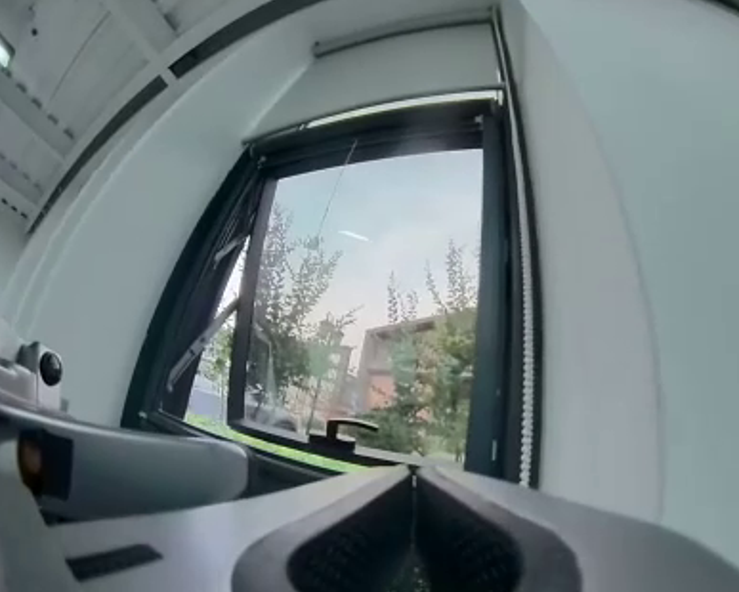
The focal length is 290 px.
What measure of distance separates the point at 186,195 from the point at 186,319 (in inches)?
12.12

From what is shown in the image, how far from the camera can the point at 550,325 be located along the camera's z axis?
254 millimetres

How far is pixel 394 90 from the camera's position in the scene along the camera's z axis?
681 mm

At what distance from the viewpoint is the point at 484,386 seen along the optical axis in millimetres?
316

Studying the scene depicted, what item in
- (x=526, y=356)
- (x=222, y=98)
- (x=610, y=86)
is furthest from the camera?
(x=222, y=98)

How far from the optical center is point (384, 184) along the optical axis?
0.741 meters

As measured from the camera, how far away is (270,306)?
0.775 meters

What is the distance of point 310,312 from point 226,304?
259 mm

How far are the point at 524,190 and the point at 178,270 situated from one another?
2.479 feet

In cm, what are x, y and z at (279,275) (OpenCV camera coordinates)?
(-24.6, -5.6, 79.0)

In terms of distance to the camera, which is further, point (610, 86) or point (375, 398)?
point (375, 398)

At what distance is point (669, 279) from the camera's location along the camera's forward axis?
2.65 inches

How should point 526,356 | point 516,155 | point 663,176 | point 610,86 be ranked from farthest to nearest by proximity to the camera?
point 516,155 → point 526,356 → point 610,86 → point 663,176

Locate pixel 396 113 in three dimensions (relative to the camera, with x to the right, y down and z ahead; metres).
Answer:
(0.052, -0.442, 0.644)

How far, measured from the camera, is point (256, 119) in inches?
33.95

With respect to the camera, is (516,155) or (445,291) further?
(445,291)

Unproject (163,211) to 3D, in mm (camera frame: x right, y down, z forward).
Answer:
(-492, -207, 626)

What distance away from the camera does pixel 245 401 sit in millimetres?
725

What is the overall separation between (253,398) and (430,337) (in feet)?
1.614

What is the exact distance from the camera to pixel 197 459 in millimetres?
97

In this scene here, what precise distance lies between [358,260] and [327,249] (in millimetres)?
99

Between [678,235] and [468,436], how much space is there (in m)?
0.295

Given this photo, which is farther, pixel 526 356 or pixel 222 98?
pixel 222 98
